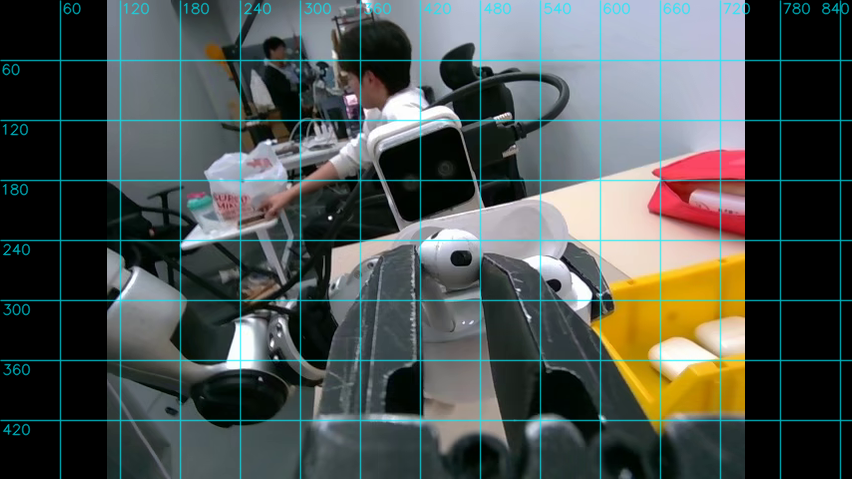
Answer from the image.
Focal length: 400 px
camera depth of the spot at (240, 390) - 27.3 centimeters
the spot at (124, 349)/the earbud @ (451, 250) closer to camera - The earbud @ (451, 250)
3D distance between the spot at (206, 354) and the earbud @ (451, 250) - 25.1 centimeters
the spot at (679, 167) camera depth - 60.4 centimeters
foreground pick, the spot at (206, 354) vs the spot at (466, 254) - The spot at (466, 254)
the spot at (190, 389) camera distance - 27.4 centimeters
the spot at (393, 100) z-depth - 112.5 centimeters
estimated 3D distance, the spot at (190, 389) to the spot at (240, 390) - 3.6 centimeters
